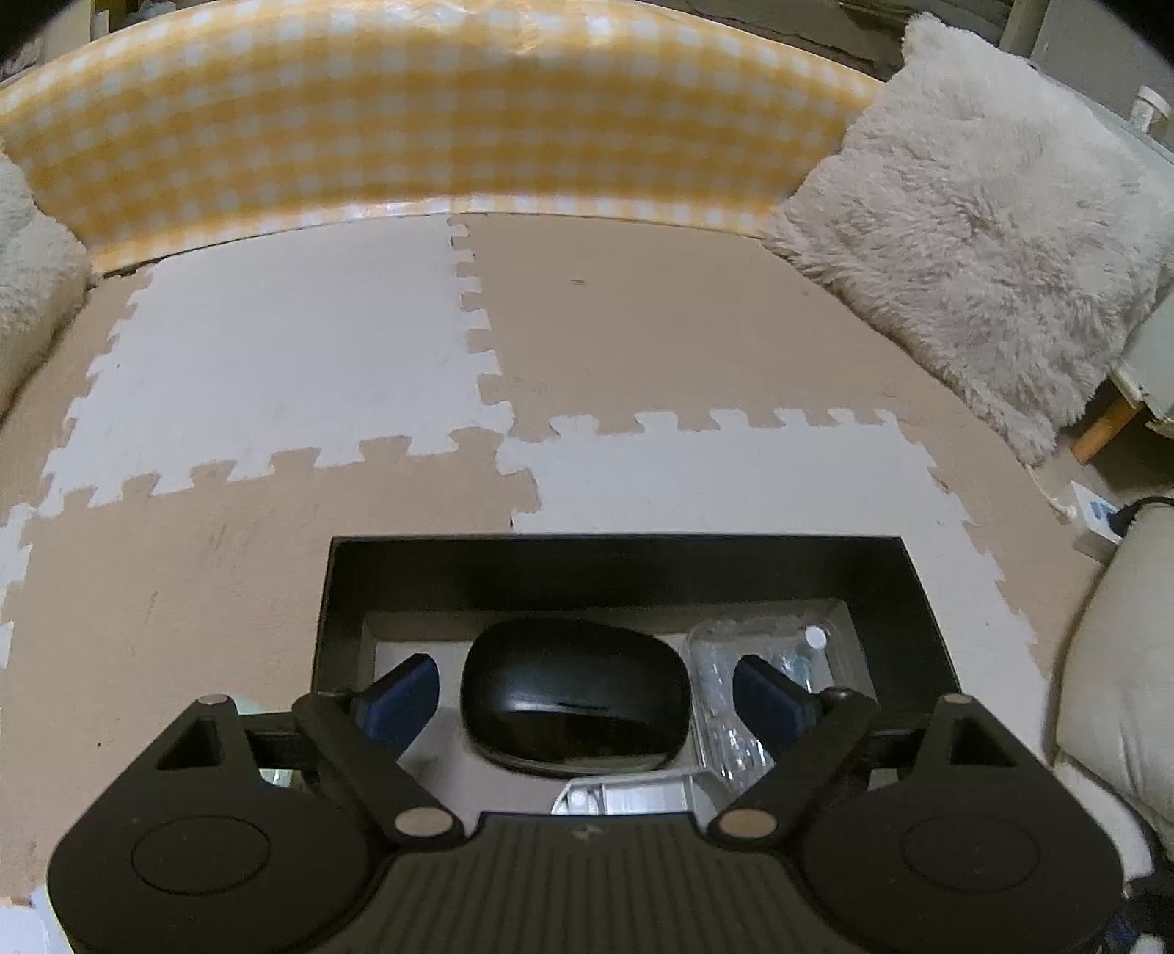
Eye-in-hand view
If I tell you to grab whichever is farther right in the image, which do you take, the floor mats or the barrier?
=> the floor mats
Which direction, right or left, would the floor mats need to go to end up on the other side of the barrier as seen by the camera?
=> left
